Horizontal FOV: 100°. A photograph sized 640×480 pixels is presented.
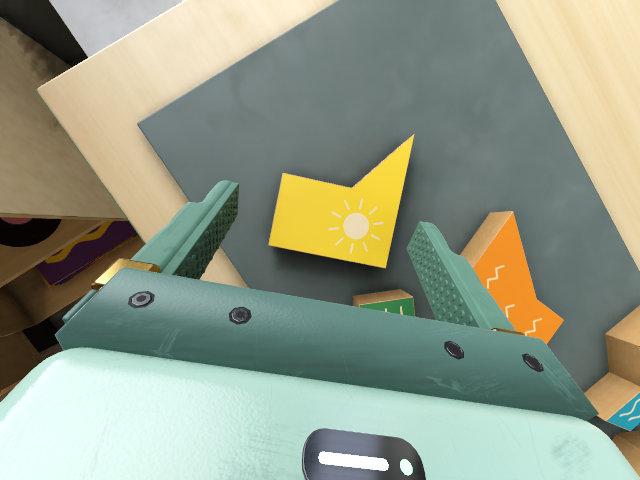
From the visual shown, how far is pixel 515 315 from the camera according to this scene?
7.65 inches

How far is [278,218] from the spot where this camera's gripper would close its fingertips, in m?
0.041

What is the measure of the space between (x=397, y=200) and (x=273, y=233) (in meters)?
0.087

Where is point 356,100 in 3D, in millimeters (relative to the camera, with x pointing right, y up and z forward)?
(27, 105, 201)

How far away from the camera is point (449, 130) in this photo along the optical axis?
0.208m

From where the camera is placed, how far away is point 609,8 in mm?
221

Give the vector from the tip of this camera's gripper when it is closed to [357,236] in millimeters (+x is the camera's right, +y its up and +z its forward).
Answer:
(21, -10, 30)

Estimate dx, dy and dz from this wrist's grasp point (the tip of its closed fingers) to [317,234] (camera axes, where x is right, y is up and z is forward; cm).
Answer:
(-0.6, -0.9, 2.8)

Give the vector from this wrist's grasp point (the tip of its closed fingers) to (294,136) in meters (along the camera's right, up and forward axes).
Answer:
(-0.024, 0.064, 0.047)

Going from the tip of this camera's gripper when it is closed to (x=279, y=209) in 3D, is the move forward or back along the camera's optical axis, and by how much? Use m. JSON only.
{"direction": "forward", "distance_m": 0.025}

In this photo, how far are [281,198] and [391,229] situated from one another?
0.255 ft

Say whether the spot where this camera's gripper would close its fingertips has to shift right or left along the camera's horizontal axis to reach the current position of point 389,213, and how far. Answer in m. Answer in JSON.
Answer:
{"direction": "right", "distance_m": 0.043}

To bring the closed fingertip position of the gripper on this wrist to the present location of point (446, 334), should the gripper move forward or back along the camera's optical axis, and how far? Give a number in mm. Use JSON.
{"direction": "back", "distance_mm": 85}

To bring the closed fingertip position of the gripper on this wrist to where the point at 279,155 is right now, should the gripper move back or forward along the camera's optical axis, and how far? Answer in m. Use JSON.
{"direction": "forward", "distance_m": 0.046}

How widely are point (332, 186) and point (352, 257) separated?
0.164 ft

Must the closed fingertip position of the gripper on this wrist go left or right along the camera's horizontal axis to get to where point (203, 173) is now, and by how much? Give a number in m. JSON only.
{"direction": "left", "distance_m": 0.090}

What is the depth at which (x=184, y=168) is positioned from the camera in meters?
0.194

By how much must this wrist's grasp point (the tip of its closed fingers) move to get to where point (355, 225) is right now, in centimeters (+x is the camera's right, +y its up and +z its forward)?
(1.9, -0.3, 3.0)

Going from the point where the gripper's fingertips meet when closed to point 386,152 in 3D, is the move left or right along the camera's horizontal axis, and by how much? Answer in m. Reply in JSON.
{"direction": "right", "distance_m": 0.046}

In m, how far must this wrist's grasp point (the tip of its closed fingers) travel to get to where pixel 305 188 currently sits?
0.037
